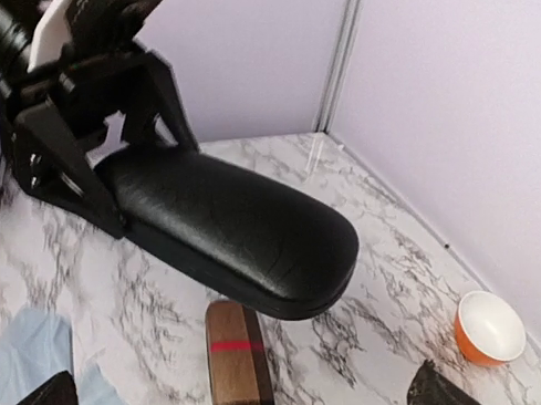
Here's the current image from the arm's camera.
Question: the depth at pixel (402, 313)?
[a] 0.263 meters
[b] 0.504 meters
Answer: b

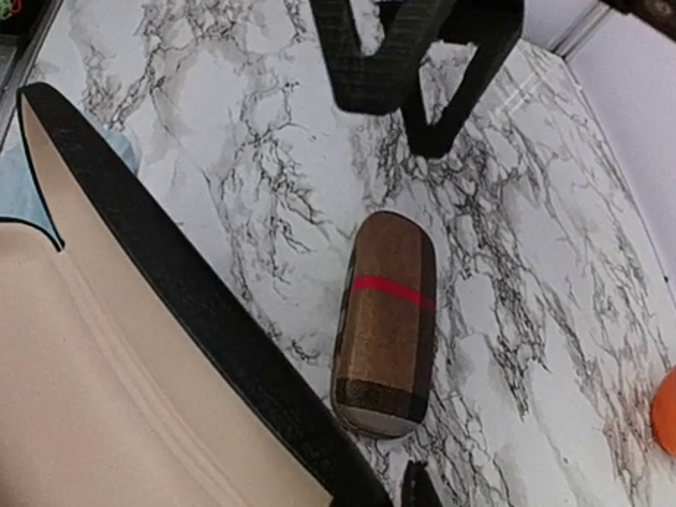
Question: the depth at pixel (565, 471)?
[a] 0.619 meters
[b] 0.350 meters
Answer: b

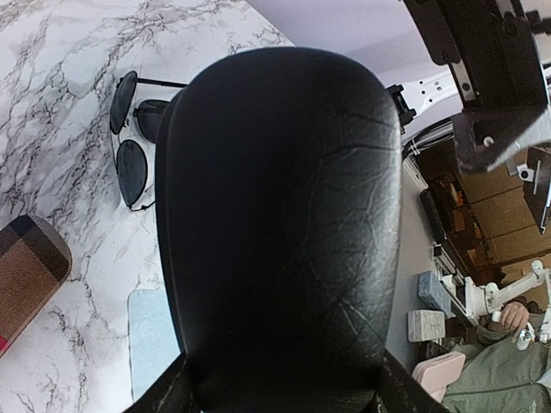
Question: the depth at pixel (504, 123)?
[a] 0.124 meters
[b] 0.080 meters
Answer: a

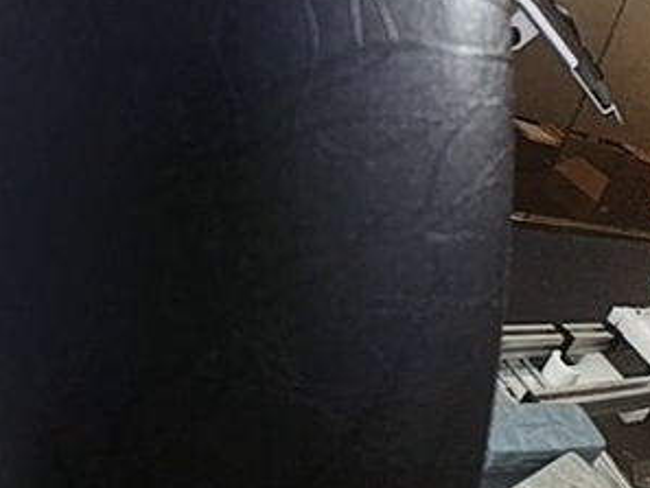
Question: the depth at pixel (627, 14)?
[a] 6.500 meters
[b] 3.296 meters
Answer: b

